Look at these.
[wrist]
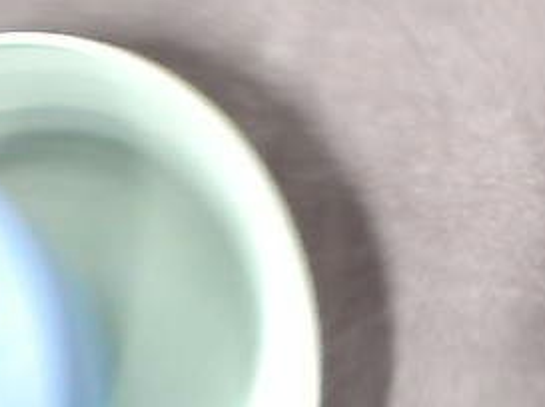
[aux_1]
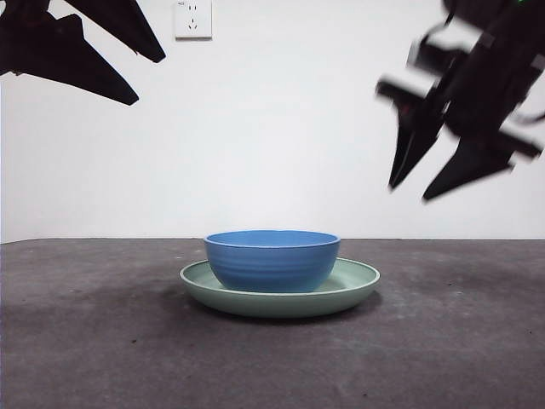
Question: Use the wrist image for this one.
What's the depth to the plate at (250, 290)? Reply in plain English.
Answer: Somewhere near 23 centimeters.

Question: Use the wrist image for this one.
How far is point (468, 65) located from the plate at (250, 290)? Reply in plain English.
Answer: About 8 centimeters apart.

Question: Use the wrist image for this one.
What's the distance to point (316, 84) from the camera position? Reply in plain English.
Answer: Roughly 25 centimeters from the viewpoint.

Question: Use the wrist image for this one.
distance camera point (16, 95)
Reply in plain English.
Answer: About 28 centimeters.

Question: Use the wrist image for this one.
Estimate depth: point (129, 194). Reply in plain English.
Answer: The depth is 27 centimeters.

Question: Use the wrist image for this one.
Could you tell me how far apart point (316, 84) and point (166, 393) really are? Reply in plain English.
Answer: I'd say 9 centimeters.

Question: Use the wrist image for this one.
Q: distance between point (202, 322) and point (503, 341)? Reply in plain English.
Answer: I get 8 centimeters.

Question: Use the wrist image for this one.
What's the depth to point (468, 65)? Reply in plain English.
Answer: The depth is 24 centimeters.

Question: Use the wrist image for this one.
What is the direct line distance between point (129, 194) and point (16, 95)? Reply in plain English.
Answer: The distance is about 5 centimeters.

